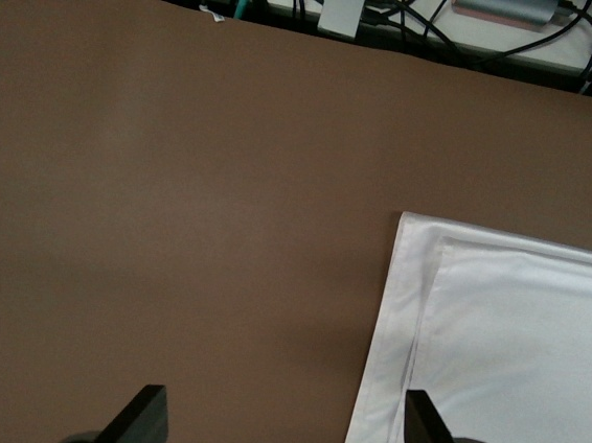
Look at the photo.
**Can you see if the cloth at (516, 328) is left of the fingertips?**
no

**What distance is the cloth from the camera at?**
15.4 inches

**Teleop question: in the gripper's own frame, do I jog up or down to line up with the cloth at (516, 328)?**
down

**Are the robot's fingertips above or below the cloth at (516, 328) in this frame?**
below

